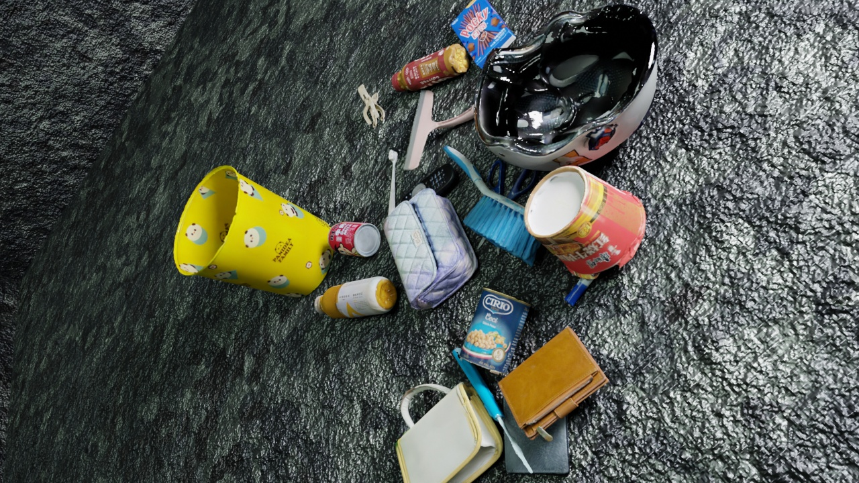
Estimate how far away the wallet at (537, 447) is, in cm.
84.6
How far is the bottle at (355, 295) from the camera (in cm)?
116.2
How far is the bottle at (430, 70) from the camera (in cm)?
124.1
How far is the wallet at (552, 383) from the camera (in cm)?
82.2
